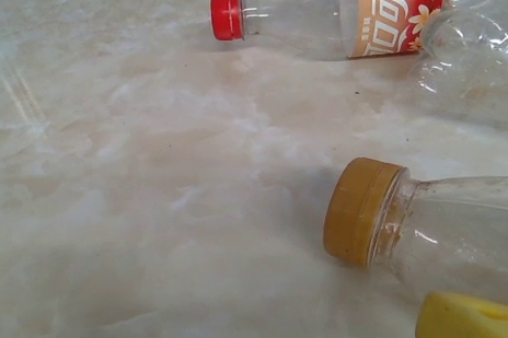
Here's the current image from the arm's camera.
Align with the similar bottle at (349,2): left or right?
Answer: Right.
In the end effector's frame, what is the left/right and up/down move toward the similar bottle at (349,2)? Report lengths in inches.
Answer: 3.2 inches to the right and 1.7 inches up.
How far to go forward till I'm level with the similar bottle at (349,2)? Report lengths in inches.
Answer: 7.1 inches.
